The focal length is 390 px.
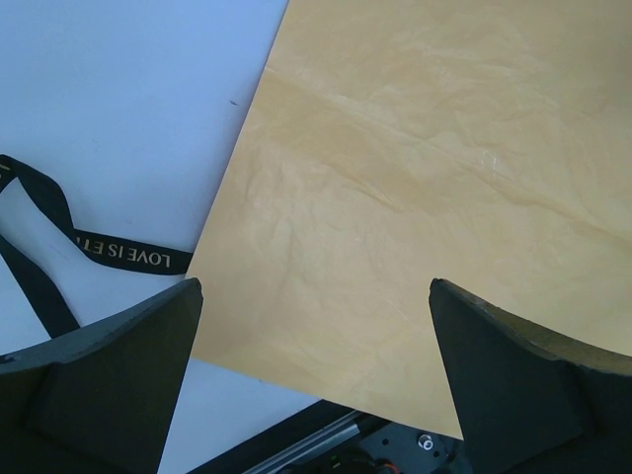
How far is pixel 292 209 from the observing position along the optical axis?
1.076 feet

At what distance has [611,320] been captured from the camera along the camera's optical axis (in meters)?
0.399

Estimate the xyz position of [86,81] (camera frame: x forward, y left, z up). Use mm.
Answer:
(297, 179, 125)

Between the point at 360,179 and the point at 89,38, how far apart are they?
0.241 m

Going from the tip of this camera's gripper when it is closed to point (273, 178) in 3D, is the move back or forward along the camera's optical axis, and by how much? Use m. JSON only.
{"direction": "forward", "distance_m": 0.174}

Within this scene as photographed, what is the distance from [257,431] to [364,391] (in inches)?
4.04

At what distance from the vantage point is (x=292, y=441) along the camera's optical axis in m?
0.351

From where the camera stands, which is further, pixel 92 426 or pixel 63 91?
pixel 63 91

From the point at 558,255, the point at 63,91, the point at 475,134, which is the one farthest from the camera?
the point at 558,255

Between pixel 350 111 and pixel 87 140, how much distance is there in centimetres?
21.3

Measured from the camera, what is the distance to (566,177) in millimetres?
380

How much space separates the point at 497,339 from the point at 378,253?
0.835 feet

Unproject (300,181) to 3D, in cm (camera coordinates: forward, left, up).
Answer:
(32.8, 1.4, 5.2)

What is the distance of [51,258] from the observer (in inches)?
11.87

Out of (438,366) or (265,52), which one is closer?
(265,52)

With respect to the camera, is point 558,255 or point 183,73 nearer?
point 183,73

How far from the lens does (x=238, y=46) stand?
0.315 meters

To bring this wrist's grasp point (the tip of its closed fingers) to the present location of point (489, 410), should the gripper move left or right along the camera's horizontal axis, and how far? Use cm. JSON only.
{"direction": "right", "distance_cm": 4.5}

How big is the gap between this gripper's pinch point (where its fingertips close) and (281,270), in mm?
183

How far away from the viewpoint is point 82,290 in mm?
308

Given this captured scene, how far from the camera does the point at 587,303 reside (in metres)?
0.392

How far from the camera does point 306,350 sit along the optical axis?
340mm

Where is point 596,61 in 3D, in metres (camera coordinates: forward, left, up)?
(0.378, -0.276, 0.179)

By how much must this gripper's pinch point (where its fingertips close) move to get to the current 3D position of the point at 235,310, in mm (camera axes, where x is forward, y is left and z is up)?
(177, 67, -40)

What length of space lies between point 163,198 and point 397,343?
0.241 m

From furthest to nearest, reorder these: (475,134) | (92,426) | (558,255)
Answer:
(558,255) > (475,134) > (92,426)

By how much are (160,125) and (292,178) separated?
4.48 inches
